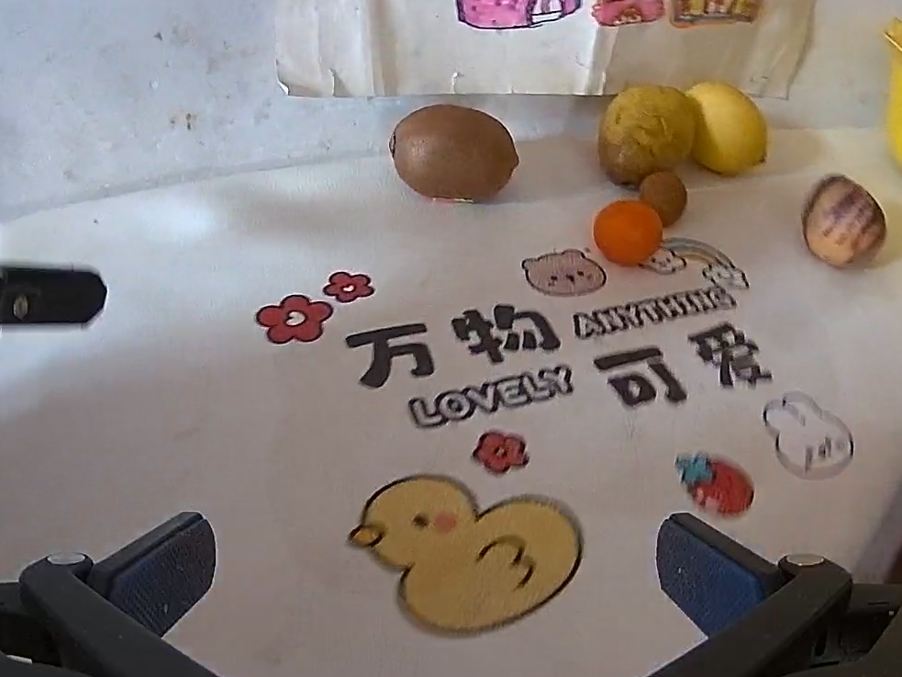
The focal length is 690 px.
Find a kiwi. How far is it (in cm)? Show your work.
Location: (455, 153)
Opposite edges: (389, 147), (518, 156)
Apparent size = √((518 − 389)² + (156 − 147)²) = 129 px
Actual size ≈ 6.5 cm
Distance from the camera = focal length × actual size ÷ apparent size = 690 × 6.5 ÷ 129 = 34.8 cm
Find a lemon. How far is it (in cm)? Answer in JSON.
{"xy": [730, 141], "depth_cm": 36.6}
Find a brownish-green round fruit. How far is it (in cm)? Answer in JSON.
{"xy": [664, 191], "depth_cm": 33.4}
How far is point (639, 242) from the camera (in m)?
0.304
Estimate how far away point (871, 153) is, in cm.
43.8
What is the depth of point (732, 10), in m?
0.370
